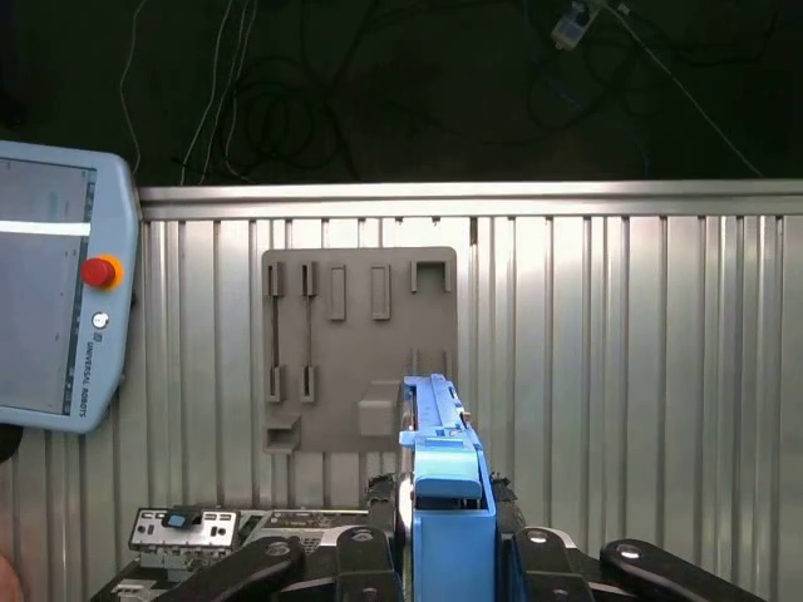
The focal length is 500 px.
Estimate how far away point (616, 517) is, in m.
0.53
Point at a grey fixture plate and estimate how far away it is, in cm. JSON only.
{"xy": [356, 353], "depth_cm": 52.5}
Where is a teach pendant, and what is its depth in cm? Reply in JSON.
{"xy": [57, 301], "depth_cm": 51.5}
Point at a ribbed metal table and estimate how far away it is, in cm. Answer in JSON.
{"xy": [626, 375], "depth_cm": 52.3}
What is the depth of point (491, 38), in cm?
132.8
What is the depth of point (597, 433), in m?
0.53
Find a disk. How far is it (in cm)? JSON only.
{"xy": [405, 521], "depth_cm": 13.1}
